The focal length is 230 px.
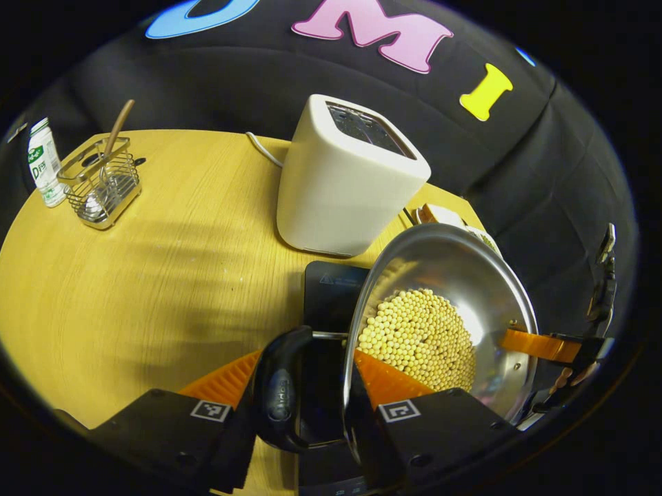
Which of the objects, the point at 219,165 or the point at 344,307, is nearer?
the point at 344,307

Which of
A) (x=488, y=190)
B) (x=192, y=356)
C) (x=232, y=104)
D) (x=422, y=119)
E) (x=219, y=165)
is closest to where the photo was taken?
(x=192, y=356)

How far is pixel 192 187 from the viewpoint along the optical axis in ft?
0.901

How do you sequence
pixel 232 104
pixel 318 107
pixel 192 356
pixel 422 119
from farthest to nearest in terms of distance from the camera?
pixel 422 119, pixel 232 104, pixel 318 107, pixel 192 356

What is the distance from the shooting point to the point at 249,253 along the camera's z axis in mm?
249

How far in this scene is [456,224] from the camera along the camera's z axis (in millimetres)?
365

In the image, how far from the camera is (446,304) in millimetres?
237

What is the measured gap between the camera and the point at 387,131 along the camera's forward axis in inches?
9.44

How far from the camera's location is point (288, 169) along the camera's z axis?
0.875 feet

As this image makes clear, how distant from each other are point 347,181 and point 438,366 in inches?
9.03

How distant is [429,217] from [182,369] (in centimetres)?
43.2

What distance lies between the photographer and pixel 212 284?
20.8 centimetres

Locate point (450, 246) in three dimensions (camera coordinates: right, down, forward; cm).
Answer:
(12.8, -0.2, 21.1)

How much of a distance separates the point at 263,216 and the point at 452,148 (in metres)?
0.671

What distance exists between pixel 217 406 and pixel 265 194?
31.6 centimetres

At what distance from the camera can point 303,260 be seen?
0.894 ft

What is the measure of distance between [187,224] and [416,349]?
310mm

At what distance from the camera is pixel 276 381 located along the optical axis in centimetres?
8.5

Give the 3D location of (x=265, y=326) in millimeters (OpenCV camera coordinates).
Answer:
(-64, 91, 203)

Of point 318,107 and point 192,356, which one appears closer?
point 192,356

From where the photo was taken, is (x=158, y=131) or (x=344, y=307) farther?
(x=158, y=131)

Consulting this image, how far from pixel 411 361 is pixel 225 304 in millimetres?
197

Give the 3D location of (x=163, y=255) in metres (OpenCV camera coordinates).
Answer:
(-0.192, 0.008, 0.201)
